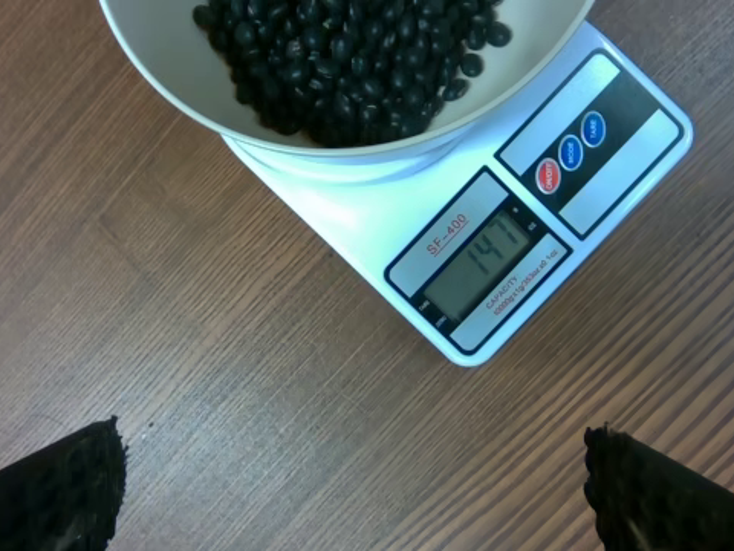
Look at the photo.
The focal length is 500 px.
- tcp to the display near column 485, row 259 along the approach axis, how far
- 13.3 cm.
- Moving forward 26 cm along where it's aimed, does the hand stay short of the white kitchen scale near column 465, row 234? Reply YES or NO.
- NO.
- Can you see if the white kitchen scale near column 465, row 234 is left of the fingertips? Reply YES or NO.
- NO.
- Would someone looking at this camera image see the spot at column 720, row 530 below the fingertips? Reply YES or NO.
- YES.
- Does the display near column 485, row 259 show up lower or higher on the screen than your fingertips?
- Higher.
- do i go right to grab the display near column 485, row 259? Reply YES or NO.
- YES.
